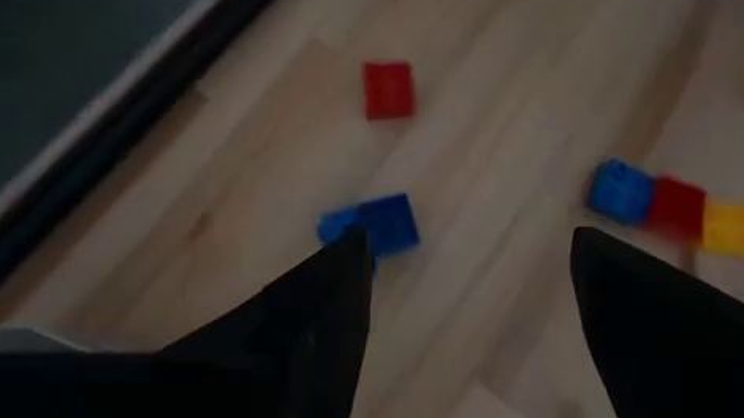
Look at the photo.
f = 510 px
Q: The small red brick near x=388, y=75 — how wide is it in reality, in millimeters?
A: Just about 30 millimeters.
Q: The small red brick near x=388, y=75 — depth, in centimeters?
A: The depth is 33.0 centimeters.
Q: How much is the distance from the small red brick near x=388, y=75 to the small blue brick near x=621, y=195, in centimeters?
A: That's roughly 16.6 centimeters.
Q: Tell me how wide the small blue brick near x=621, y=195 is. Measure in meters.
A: About 0.037 meters.
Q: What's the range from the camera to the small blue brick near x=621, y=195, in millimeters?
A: Somewhere near 321 millimeters.
